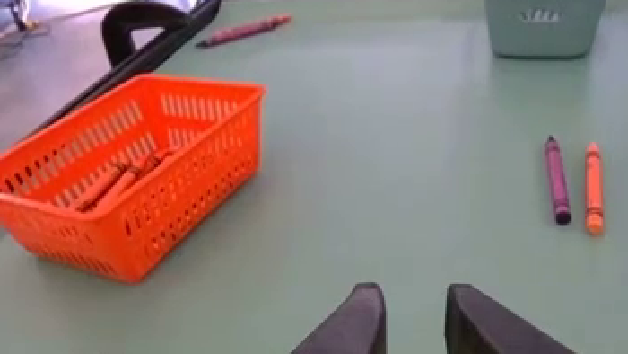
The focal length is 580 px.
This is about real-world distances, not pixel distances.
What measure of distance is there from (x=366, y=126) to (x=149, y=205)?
0.658 ft

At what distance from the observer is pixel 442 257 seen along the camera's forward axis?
0.324 m

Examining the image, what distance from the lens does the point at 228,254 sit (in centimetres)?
36.0

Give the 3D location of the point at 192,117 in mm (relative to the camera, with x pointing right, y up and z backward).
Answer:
(-90, 44, -448)

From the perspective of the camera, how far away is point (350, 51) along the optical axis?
0.627 meters

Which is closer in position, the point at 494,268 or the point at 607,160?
the point at 494,268

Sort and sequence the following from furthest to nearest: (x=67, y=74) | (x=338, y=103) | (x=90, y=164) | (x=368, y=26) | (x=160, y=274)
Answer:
(x=67, y=74) → (x=368, y=26) → (x=338, y=103) → (x=90, y=164) → (x=160, y=274)

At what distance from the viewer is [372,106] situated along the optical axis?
19.95 inches

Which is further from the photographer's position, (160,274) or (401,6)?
(401,6)

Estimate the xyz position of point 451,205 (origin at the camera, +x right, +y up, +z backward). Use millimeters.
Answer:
(88, -18, -365)

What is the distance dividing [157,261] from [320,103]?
22.7 cm

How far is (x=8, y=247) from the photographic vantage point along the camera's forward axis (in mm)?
405

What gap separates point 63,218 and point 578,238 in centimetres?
28.7

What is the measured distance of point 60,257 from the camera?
1.219ft

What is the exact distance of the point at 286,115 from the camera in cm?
51.4

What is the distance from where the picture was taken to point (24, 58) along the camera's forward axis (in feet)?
11.771

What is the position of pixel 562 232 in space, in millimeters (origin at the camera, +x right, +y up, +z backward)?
(145, -32, -325)

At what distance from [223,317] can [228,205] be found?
10.9cm

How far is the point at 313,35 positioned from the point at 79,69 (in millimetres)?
2860

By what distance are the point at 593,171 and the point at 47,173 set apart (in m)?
0.355

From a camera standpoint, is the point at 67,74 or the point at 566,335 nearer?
the point at 566,335

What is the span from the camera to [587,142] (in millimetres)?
404

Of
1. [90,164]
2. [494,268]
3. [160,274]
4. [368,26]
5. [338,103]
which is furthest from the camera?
[368,26]
